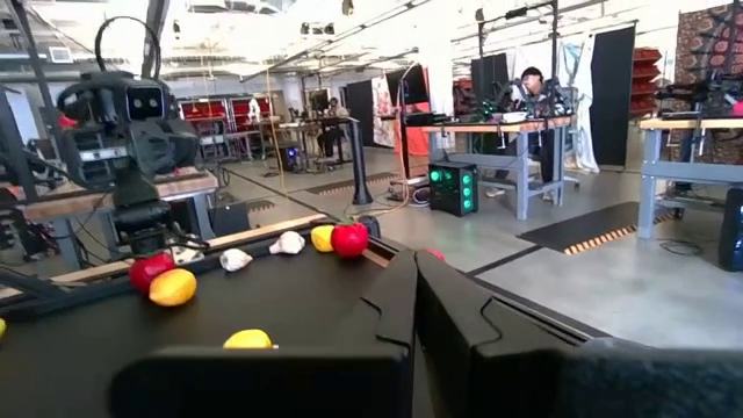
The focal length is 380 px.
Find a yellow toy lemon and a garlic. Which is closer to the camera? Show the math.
Yellow toy lemon: at (174, 283), depth ≈ 55.9 cm
Garlic: at (290, 244), depth ≈ 72.8 cm
Compare the depths: 55.9 < 72.8
Closer to the camera: yellow toy lemon
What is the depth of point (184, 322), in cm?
51.4
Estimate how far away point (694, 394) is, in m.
0.04
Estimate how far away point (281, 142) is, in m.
5.53
